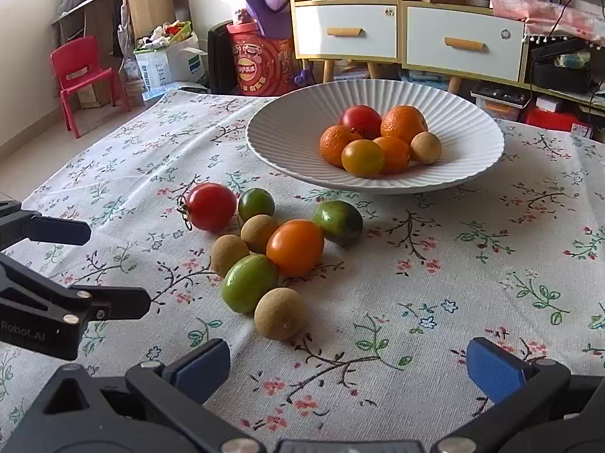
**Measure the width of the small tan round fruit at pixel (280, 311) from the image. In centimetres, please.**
3 cm wide.

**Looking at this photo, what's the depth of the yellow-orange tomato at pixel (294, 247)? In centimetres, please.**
The depth is 20 cm.

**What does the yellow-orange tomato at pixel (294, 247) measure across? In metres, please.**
Approximately 0.03 m.

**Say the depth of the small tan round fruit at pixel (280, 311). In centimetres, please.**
I'd estimate 18 cm.

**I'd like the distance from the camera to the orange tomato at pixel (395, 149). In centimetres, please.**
Close to 27 cm.

